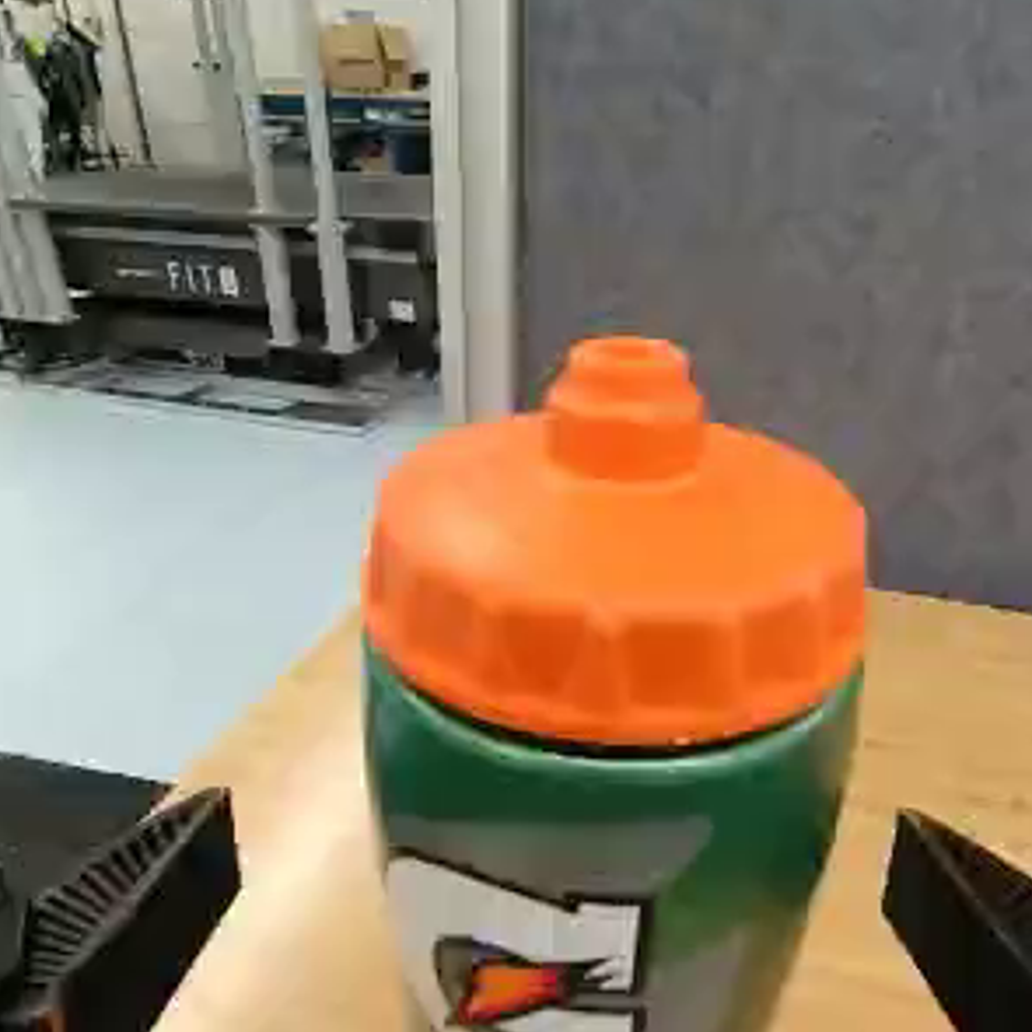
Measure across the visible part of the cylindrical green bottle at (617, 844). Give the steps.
Actual span: about 6.8 cm
Edges: (386, 844), (827, 844)
Span in the image = 827 - 386 = 441 px
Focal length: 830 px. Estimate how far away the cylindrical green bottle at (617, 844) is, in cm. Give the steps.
Depth = focal length * actual span / span in the image = 830 * 6.8 / 441 = 12.8 cm
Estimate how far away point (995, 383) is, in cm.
44.9
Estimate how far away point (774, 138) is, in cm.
42.5
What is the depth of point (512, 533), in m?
0.120
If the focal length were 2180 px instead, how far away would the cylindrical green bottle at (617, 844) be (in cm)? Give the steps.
Depth = focal length * actual span / span in the image = 2180 * 6.8 / 441 = 33.6 cm
